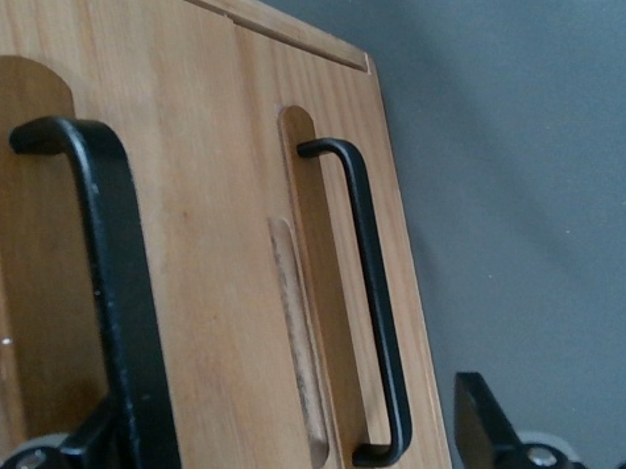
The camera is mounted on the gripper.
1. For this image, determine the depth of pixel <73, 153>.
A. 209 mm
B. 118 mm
B
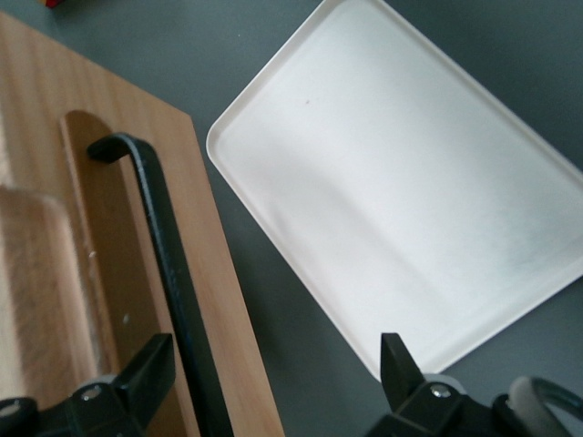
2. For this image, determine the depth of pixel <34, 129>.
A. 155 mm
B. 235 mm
A
